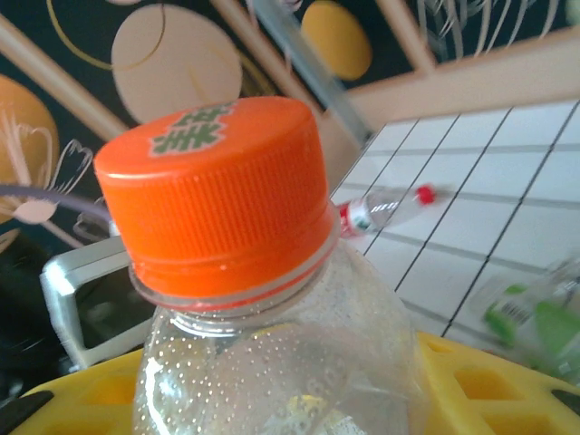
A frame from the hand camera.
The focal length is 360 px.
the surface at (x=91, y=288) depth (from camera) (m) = 0.15
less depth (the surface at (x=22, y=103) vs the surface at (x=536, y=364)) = surface at (x=536, y=364)
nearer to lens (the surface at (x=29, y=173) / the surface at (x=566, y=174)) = surface at (x=566, y=174)
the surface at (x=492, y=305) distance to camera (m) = 0.36
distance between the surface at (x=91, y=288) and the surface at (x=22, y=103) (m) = 0.59
